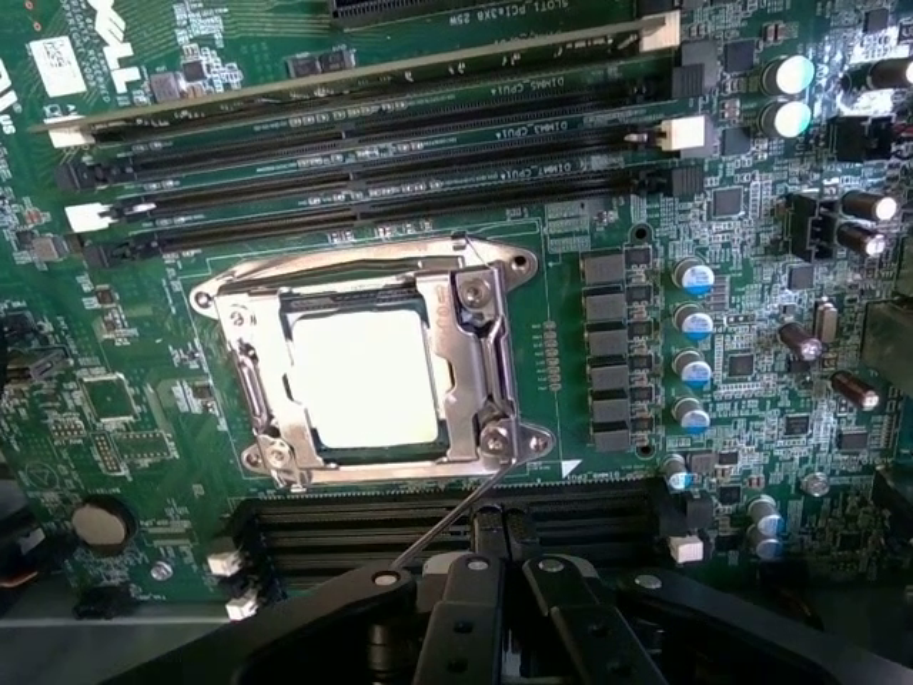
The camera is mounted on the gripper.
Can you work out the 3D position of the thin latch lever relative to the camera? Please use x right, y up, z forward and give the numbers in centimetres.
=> (-0.4, -5.6, 18.0)
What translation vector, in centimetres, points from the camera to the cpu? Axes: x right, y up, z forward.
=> (-2.7, -0.8, 16.5)
